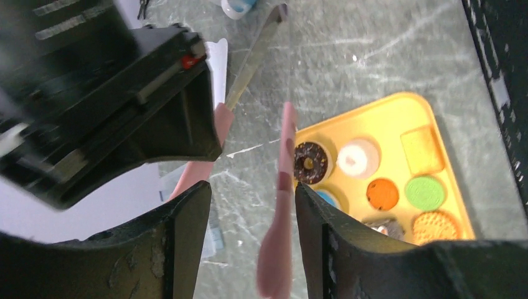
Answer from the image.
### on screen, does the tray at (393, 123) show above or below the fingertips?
above

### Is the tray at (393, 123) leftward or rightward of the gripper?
right

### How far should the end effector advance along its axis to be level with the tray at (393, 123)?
177 millimetres

